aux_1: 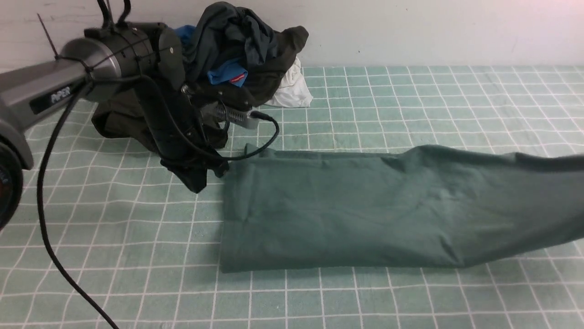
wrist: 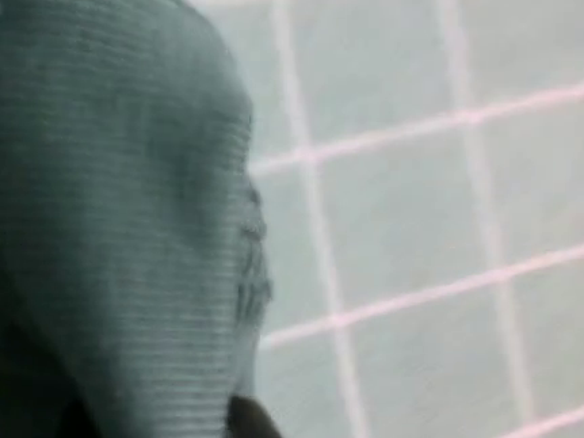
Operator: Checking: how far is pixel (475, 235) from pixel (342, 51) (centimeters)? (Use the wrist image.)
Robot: 6.3
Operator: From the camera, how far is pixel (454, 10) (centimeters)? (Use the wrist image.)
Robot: 33.7
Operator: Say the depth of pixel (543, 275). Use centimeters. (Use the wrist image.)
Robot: 35.0
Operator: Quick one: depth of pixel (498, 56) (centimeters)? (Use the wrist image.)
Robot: 34.3
